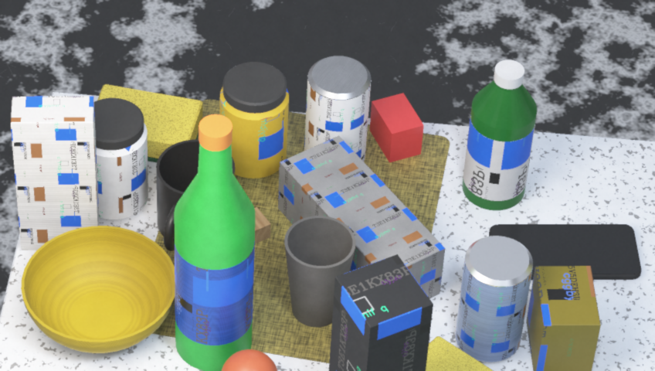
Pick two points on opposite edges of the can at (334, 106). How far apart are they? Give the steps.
Real size ~ 6.4 cm
Endpoints: (307, 105), (368, 109)
Apparent size = sqrt((368 - 307)**2 + (109 - 105)**2) = 61 px
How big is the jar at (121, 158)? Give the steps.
Real size ~ 12.8 cm
Endpoints: (119, 98), (124, 217)
Apparent size = sqrt((124 - 119)**2 + (217 - 98)**2) = 119 px
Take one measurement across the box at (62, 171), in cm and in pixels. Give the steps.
Real size ~ 8.1 cm
Endpoints: (14, 173), (96, 170)
Apparent size = sqrt((96 - 14)**2 + (173 - 170)**2) = 82 px
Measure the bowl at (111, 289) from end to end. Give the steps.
Real size ~ 15.1 cm
Endpoints: (21, 289), (174, 289)
Apparent size = 174 - 21 = 153 px
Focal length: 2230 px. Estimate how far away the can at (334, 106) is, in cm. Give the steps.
Depth = focal length * real size / apparent size = 2230 * 6.4 / 61 = 234.0 cm
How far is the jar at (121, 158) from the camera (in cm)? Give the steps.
Depth = focal length * real size / apparent size = 2230 * 12.8 / 119 = 239.9 cm
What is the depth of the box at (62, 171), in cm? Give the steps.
Depth = focal length * real size / apparent size = 2230 * 8.1 / 82 = 220.3 cm
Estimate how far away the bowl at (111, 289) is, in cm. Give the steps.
Depth = focal length * real size / apparent size = 2230 * 15.1 / 153 = 220.1 cm
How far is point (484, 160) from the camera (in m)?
2.32
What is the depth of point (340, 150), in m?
2.32
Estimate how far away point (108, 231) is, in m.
2.26
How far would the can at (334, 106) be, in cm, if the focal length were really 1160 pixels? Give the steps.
Depth = focal length * real size / apparent size = 1160 * 6.4 / 61 = 121.7 cm
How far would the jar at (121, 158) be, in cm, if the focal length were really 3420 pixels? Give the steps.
Depth = focal length * real size / apparent size = 3420 * 12.8 / 119 = 367.9 cm
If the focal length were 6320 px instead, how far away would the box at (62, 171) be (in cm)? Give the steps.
Depth = focal length * real size / apparent size = 6320 * 8.1 / 82 = 624.3 cm
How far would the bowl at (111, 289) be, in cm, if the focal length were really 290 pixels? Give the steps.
Depth = focal length * real size / apparent size = 290 * 15.1 / 153 = 28.6 cm
